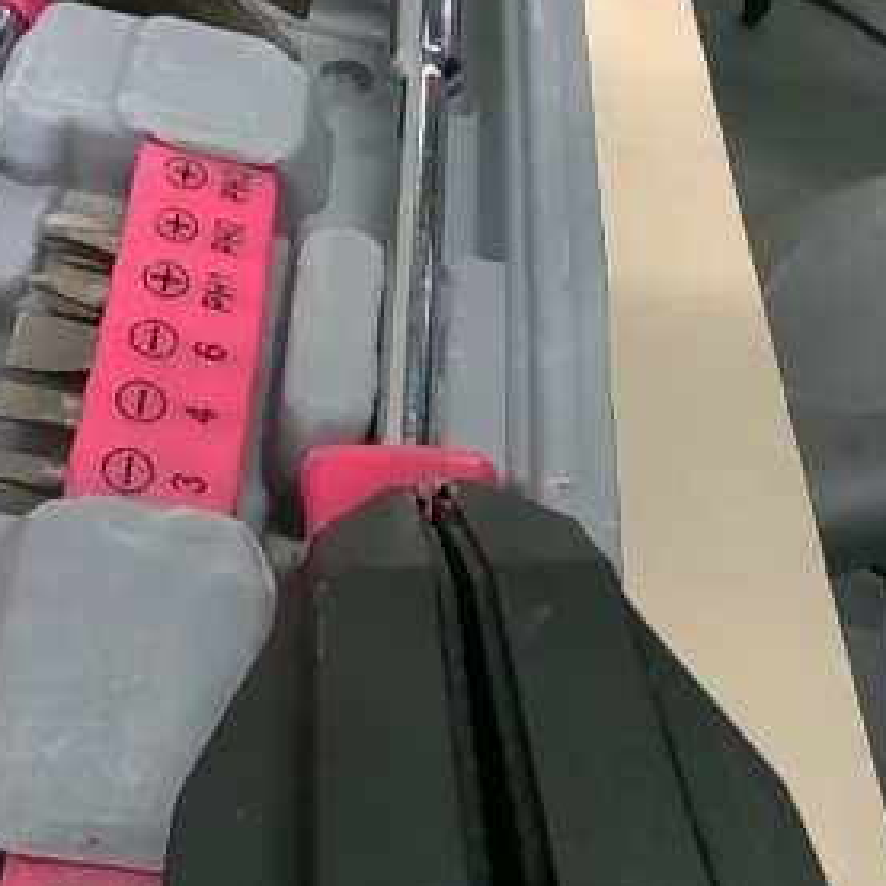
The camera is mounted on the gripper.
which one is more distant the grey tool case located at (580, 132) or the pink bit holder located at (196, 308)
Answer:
The grey tool case
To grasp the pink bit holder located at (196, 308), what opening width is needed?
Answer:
1.6 cm
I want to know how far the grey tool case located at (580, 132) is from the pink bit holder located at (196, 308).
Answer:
5.9 cm
